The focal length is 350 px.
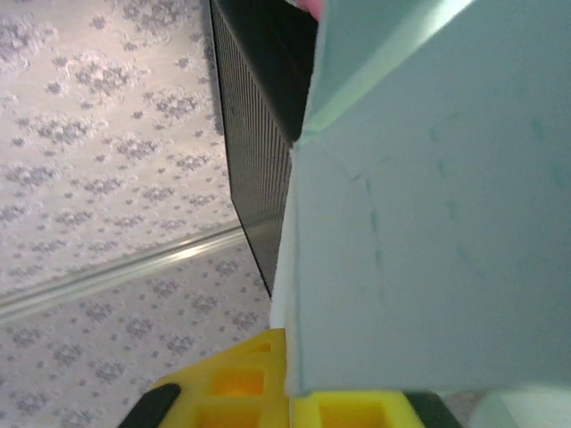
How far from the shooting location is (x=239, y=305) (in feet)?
2.301

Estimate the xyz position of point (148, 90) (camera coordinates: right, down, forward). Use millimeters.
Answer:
(-155, -140, 390)

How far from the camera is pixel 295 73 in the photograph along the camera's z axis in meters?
0.160

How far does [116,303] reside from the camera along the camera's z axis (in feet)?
2.251

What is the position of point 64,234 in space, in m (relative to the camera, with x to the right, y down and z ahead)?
(-0.358, 0.032, 0.557)

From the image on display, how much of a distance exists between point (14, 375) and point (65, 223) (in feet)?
1.054

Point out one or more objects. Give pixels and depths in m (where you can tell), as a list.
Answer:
- patterned wall [107,134]: 0.419 m
- black case [259,134]: 0.203 m
- paper box [428,223]

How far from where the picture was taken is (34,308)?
0.664 metres

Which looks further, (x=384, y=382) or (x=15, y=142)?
(x=15, y=142)

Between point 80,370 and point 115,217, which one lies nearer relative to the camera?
point 115,217

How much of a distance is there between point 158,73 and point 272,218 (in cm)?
24.1

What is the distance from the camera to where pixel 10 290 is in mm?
636

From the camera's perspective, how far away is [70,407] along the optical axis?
23.67 inches

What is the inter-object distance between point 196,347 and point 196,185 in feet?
1.020

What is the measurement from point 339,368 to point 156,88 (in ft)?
1.321

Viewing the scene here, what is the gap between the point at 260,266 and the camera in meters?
0.394

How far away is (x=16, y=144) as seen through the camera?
0.383 m

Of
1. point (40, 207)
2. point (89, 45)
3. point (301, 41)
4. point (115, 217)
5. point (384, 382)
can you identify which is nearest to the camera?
point (384, 382)
